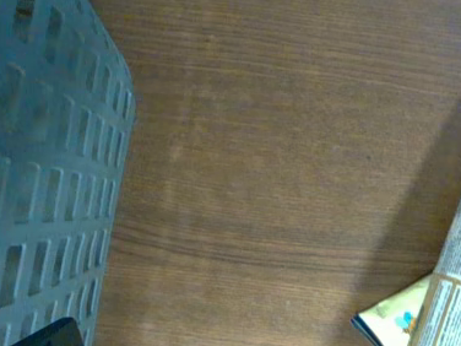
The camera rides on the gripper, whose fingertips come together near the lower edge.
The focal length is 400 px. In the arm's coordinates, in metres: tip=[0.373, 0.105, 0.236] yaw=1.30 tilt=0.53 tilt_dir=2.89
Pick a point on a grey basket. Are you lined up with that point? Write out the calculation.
Grey basket: pixel (12, 97)
Spot straight below the gripper: (284, 258)
Error right in the picture ≈ -0.112 m
Error up in the picture ≈ 0.080 m
Picture right, in the arm's axes = (cos(yaw), sin(yaw)) = (cos(1.30), sin(1.30)) = (0.267, 0.964)
Picture up, in the arm's axes = (-sin(yaw), cos(yaw)) = (-0.964, 0.267)
Move = error right × picture right + error up × picture up = -0.112 × (0.267, 0.964) + 0.080 × (-0.964, 0.267) = (-0.107, -0.087) m
Goal = tip + move = (0.373, 0.105) + (-0.107, -0.087) = (0.266, 0.018) m
Length of the move = √((-0.107)² + (-0.087)²) = 0.138 m
Lined up (within 0.02 m)? 0.138 ≥ 0.02, so no
